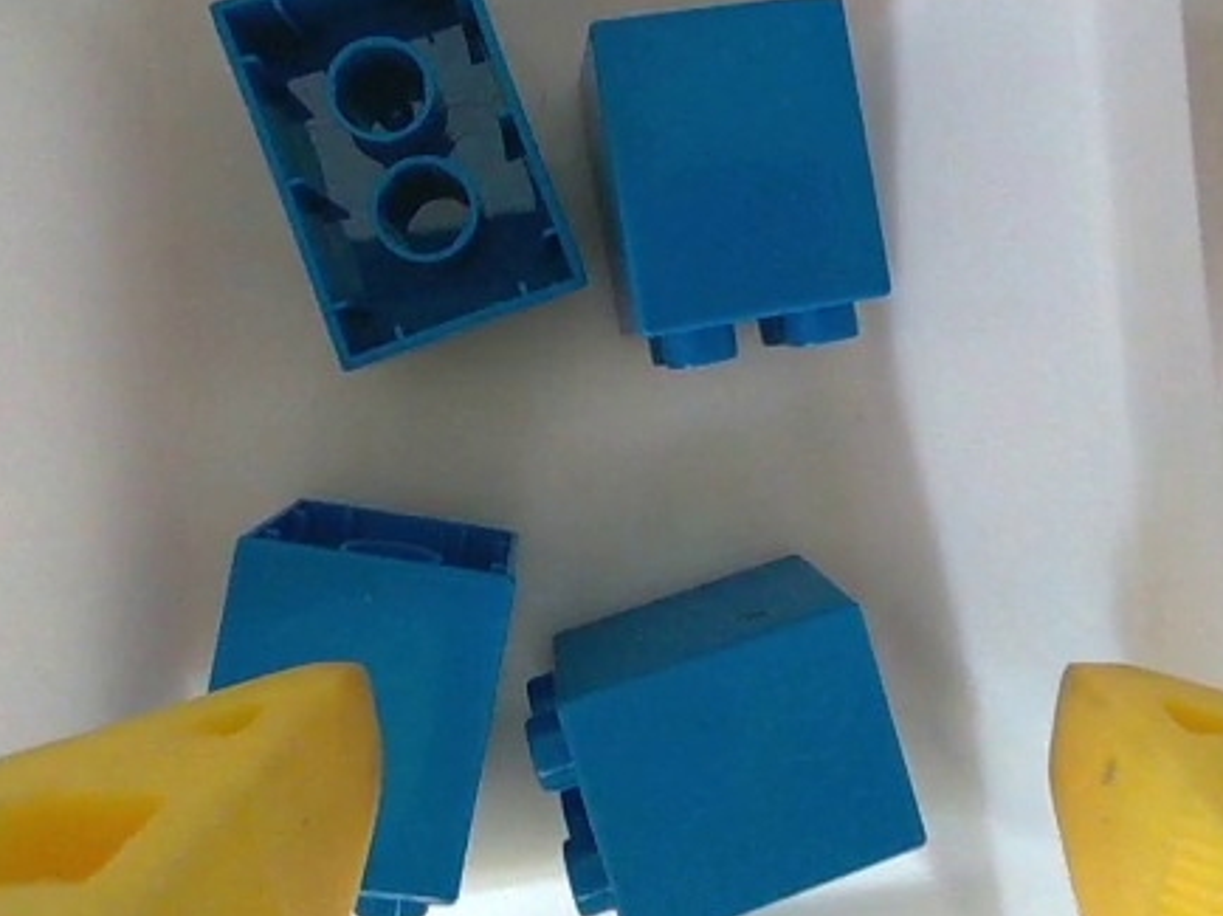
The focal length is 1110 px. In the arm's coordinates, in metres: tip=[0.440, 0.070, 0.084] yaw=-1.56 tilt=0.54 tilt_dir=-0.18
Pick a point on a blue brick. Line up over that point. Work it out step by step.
Blue brick: pixel (725, 108)
Spot straight below the gripper: (668, 599)
Gap right in the picture ≈ 0.005 m
Gap up in the picture ≈ 0.062 m
Picture right, in the arm's axes = (cos(yaw), sin(yaw)) = (cos(-1.56), sin(-1.56)) = (0.011, -1.000)
Picture up, in the arm's axes = (-sin(yaw), cos(yaw)) = (1.000, 0.011)
Move = gap right × picture right + gap up × picture up = 0.005 × (0.011, -1.000) + 0.062 × (1.000, 0.011) = (0.062, -0.004) m
Target = tip + move = (0.440, 0.070) + (0.062, -0.004) = (0.502, 0.066) m
Distance to move = √(0.062² + (-0.004)²) = 0.062 m
Lined up before the move (within 0.02 m)? 0.062 ≥ 0.02, so no
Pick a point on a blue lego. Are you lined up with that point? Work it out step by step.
Blue lego: pixel (714, 739)
Spot straight below the gripper: (668, 599)
Gap right in the picture ≈ 0.004 m
Gap up in the picture ≈ -0.013 m
Picture right, in the arm's axes = (cos(yaw), sin(yaw)) = (cos(-1.56), sin(-1.56)) = (0.011, -1.000)
Picture up, in the arm's axes = (-sin(yaw), cos(yaw)) = (1.000, 0.011)
Move = gap right × picture right + gap up × picture up = 0.004 × (0.011, -1.000) + (-0.013) × (1.000, 0.011) = (-0.013, -0.004) m
Target = tip + move = (0.440, 0.070) + (-0.013, -0.004) = (0.427, 0.066) m
Distance to move = √((-0.013)² + (-0.004)²) = 0.014 m
Lined up (within 0.02 m)? 0.014 < 0.02, so yes
